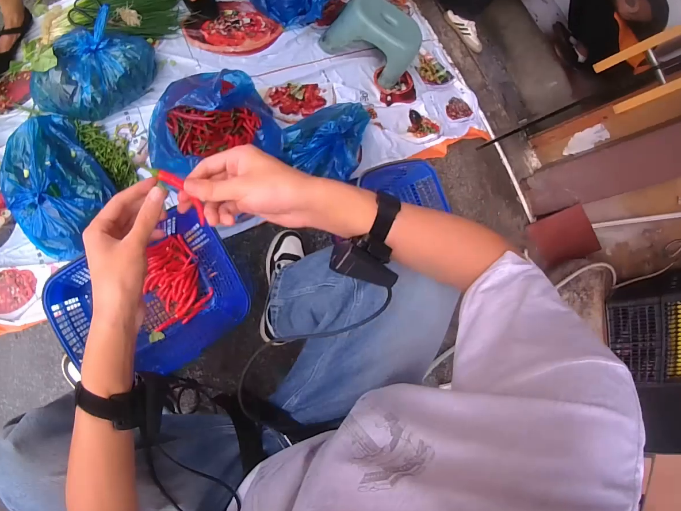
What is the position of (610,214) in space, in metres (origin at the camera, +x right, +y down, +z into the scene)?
(1.206, -0.155, 1.229)

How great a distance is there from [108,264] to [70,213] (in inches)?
15.74

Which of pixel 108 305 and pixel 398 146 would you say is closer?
pixel 108 305

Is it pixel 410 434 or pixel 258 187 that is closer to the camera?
pixel 410 434

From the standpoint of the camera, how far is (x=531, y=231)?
1.464 m

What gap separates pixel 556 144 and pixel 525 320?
1424mm

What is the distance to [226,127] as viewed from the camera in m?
0.752

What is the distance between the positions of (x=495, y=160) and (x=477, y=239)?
4.051ft

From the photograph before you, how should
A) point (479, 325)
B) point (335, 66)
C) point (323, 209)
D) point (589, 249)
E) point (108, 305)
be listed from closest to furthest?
point (108, 305) → point (479, 325) → point (323, 209) → point (335, 66) → point (589, 249)

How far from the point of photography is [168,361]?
0.537 metres

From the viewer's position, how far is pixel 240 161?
0.353m

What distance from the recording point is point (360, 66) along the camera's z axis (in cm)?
110.5

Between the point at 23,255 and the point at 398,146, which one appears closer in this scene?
the point at 23,255

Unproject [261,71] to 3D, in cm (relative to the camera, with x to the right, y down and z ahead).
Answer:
(-22.3, -52.7, 90.0)

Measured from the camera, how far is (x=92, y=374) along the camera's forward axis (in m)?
0.245

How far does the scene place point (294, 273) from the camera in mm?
722

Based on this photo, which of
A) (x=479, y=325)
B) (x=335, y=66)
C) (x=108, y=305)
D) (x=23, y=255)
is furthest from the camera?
(x=335, y=66)

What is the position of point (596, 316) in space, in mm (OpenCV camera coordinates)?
(993, 253, 1094)

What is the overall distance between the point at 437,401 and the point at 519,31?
1.734 m

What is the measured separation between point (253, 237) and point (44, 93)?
638mm

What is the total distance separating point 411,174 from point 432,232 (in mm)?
527

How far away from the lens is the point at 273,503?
0.266 m

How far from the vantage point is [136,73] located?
2.125ft
